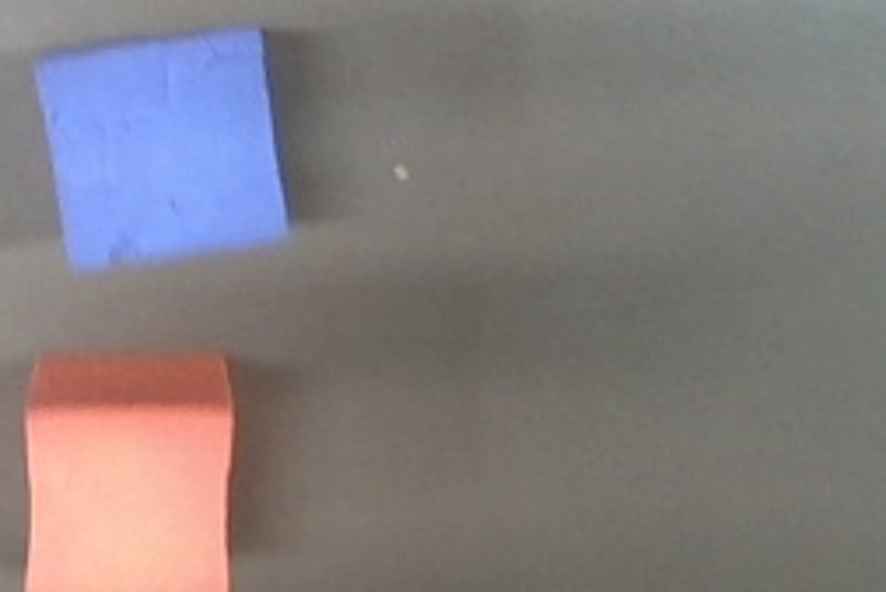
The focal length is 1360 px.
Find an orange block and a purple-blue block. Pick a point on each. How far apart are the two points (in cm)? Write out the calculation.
Orange block: at (127, 432), depth: about 38.5 cm
Purple-blue block: at (159, 124), depth: about 36.8 cm
Gap across the image: about 8.7 cm
Depth gap = 38.5 - 36.8 = 1.7 cm
Distance = sqrt(gap across the image^2 + depth gap^2) = sqrt(8.7^2 + 1.7^2) = 8.9 cm
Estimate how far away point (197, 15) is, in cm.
42.2
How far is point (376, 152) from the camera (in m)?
0.44
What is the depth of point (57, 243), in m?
0.43
